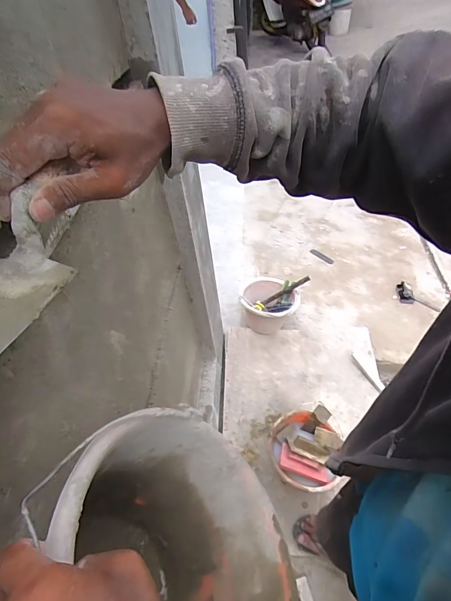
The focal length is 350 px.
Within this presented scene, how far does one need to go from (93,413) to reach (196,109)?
365mm

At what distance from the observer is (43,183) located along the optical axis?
24.0 centimetres

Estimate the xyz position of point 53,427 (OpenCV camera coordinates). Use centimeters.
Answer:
(-17.8, 13.1, 36.4)

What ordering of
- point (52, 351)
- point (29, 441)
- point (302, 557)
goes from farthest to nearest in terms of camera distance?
1. point (302, 557)
2. point (52, 351)
3. point (29, 441)

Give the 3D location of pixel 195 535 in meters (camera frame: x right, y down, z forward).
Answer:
(-0.034, 0.266, 0.398)

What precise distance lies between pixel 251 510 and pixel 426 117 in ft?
1.311

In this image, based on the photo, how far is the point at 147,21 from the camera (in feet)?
1.846

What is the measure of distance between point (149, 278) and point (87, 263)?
0.888 ft

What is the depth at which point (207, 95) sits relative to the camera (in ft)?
0.874

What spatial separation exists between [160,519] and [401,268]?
5.544 feet

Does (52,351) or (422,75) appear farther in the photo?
(52,351)

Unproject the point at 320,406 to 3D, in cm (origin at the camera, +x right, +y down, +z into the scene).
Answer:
(30.1, 33.6, 111.5)

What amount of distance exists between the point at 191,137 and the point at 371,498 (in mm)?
379

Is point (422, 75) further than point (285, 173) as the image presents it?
No

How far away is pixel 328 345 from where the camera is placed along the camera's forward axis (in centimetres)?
143.2

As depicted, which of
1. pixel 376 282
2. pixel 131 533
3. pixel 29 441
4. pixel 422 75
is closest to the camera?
pixel 422 75

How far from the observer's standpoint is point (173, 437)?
379mm

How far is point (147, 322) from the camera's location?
68.3 cm

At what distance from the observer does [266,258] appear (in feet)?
5.947

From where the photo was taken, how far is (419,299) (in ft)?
5.296

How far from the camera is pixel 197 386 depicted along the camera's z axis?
1.159 metres

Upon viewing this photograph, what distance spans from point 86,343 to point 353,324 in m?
1.297

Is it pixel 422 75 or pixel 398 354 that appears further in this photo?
pixel 398 354
